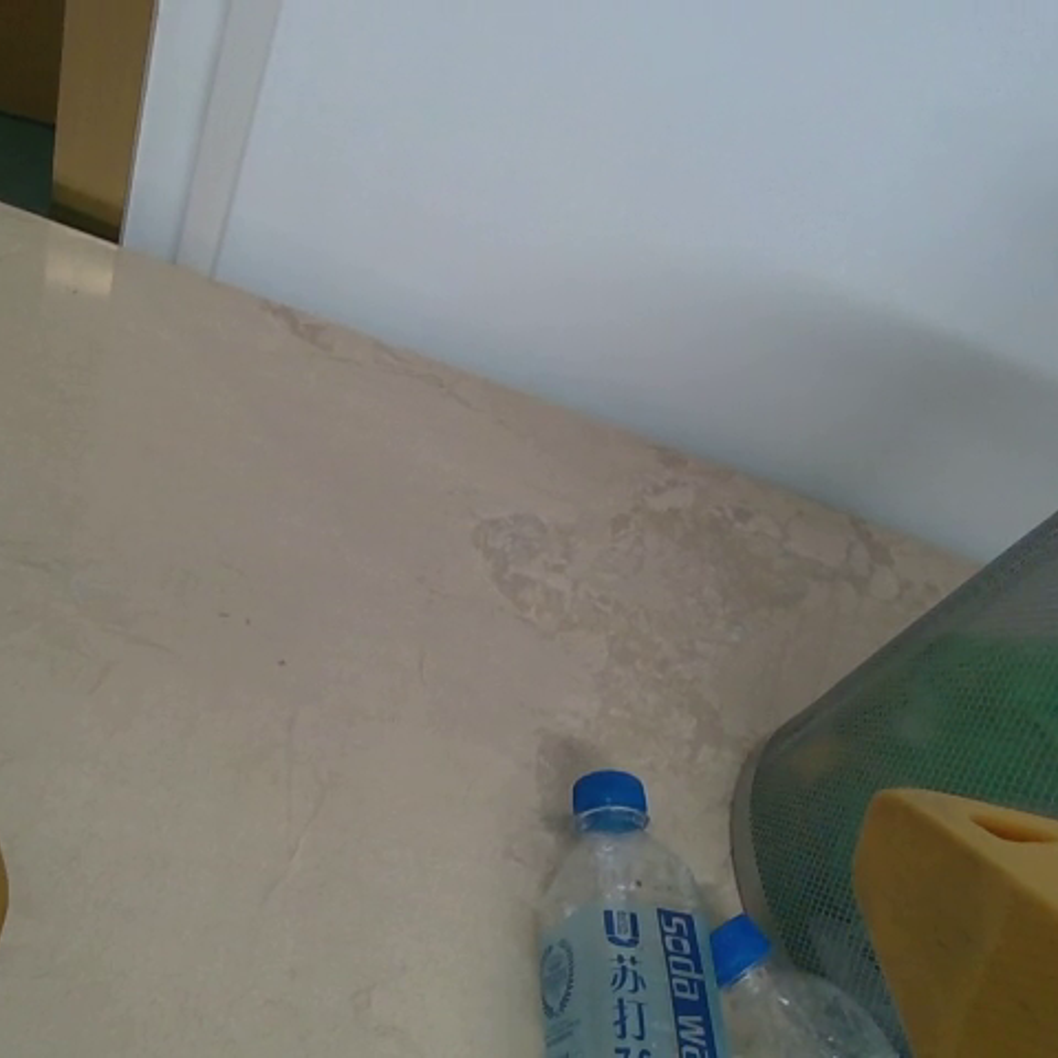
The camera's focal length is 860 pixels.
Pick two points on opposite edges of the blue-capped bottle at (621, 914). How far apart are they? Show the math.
Actual span ≈ 6.6 cm
Edge pixels: (541, 914), (706, 914)
Apparent span = 706 - 541 = 165 px
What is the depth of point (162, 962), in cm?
30.5
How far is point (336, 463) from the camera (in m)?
0.490
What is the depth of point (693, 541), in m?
0.571
